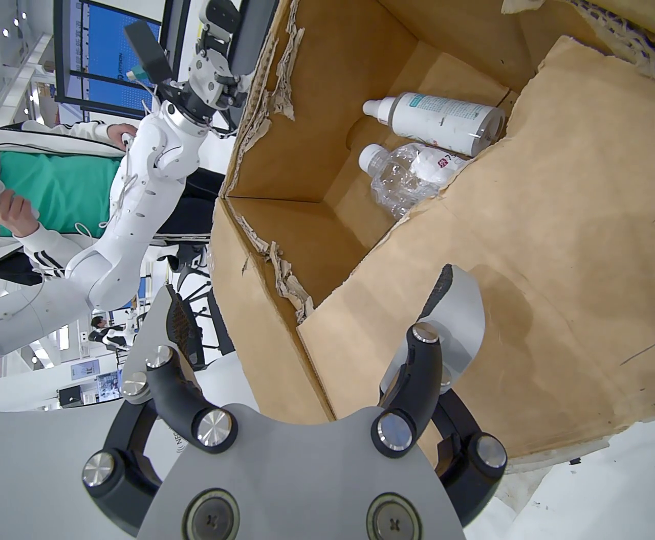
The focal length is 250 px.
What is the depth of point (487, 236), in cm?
10.1
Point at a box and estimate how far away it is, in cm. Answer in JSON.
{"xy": [321, 286], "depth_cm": 26.5}
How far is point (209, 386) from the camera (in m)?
0.40
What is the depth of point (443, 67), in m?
0.23
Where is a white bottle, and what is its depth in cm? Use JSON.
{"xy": [451, 124], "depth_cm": 19.9}
